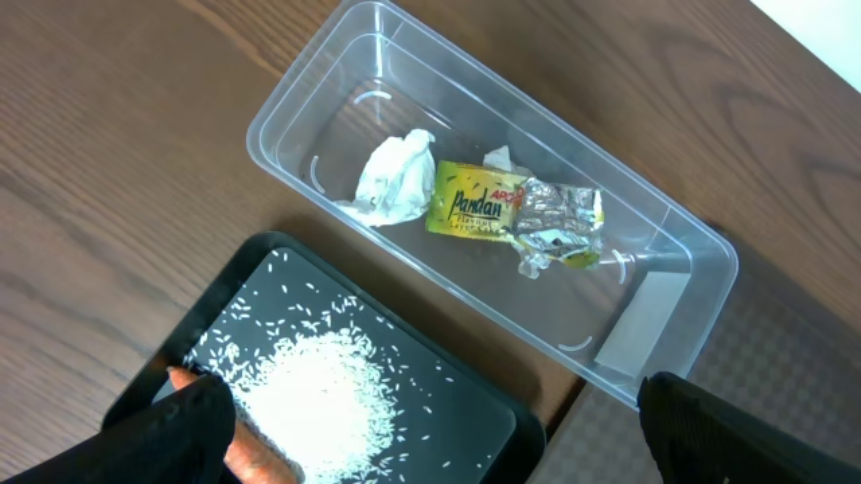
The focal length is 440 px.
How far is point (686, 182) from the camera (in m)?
0.41
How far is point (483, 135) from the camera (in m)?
0.35
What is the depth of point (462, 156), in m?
0.37
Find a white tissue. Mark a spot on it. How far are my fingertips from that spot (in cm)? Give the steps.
Where the fingertips would meet: pixel (429, 397), depth ≈ 9.5 cm
White tissue: pixel (396, 180), depth ≈ 32.5 cm
Forward = object depth - fingertip depth = 32.5 - 9.5 = 23.0 cm
Right of the fingertips ≈ -2.7 cm
Down from the fingertips ≈ -8.0 cm
Total distance = √(forward² + right² + down²) = √(23.0² + (-2.7)² + (-8.0)²) = 24.5 cm
